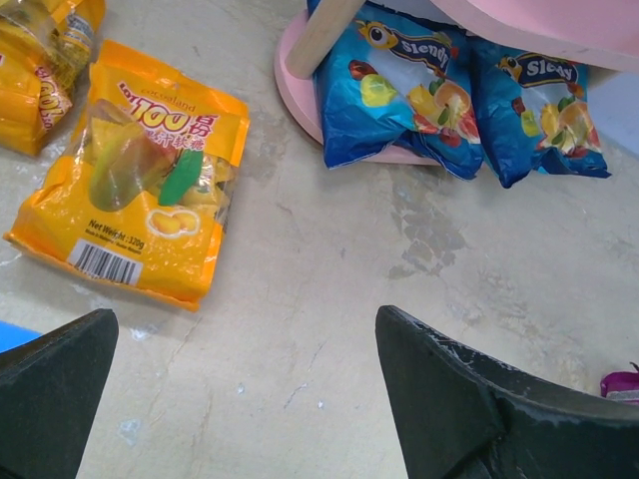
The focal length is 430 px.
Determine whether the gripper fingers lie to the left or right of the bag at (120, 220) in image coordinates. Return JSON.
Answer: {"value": "right"}
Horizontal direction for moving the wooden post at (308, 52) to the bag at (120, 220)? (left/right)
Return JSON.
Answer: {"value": "left"}
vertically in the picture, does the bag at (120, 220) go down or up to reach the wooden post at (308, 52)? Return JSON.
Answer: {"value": "up"}
